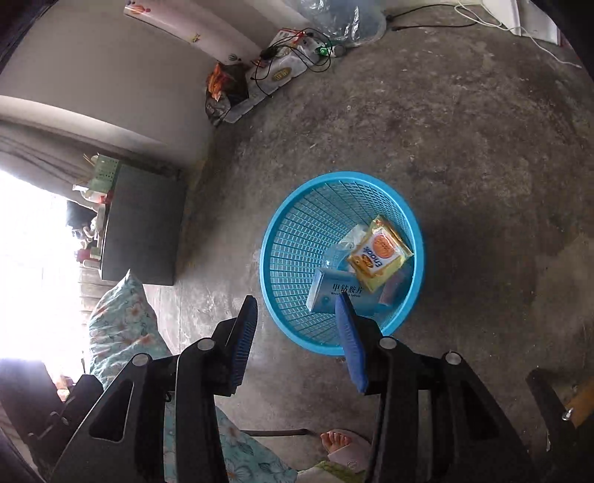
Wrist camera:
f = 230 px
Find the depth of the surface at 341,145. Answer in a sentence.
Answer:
From the lens, the surface at 341,145 is about 56.9 cm away.
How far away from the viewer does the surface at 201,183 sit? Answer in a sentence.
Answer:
The camera sees the surface at 201,183 at a depth of 102.3 cm.
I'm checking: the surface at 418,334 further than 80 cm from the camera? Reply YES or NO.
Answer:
NO
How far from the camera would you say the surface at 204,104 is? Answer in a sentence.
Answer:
From where the picture was taken, the surface at 204,104 is about 99.1 cm away.
